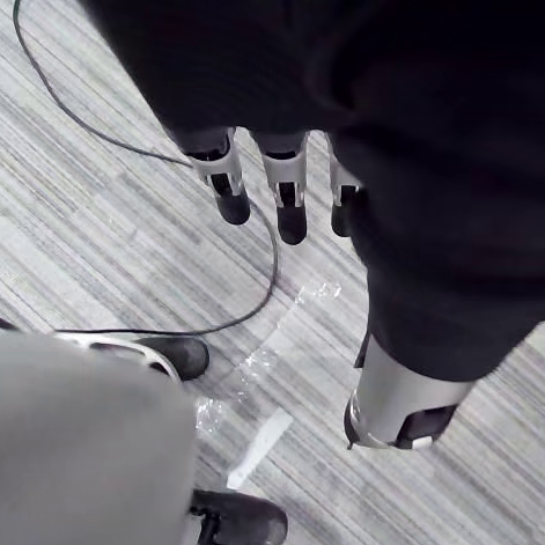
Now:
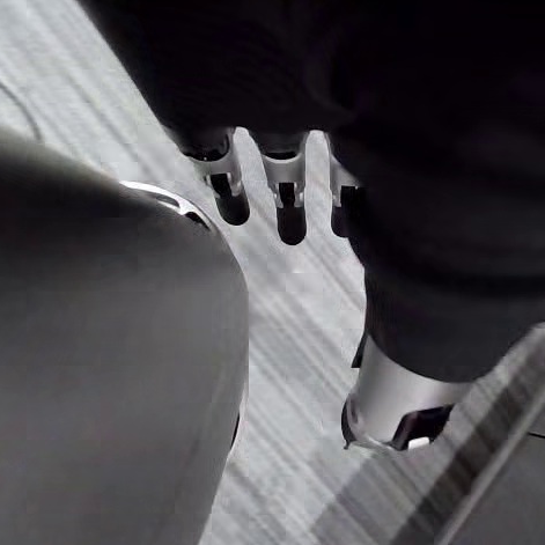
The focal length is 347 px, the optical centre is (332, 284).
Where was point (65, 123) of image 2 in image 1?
hidden
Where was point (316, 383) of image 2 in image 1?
[531, 411]
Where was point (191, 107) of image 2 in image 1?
on the gripper
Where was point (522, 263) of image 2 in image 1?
on the gripper
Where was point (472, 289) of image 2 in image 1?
on the gripper
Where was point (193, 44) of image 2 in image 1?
on the gripper
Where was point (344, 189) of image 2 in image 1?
on the gripper
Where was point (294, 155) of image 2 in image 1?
on the gripper
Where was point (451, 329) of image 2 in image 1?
on the gripper
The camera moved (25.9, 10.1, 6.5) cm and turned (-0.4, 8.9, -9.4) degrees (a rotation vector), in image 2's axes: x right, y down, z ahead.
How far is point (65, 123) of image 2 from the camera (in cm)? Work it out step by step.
Match in image 1: hidden, so can't triangulate
Estimated depth ≈ 55.2 cm
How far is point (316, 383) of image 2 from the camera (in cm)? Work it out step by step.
Match in image 1: (531, 411)
Lens distortion: small
Corrected for the turn = (531, 411) rotated by (0.4, -8.9, 9.4) degrees = (444, 424)
Disparity in x = 444 - 316 = 128 px
Pixels from centre = 444 - 332 = 112 px
Depth = (focal length · move right - pixels from centre · move ahead) / disparity = (347 · 25.9 - 112 · 6.5) / 128 = (8987.3 - 728) / 128 = 8259.3 / 128 = 64.5 cm
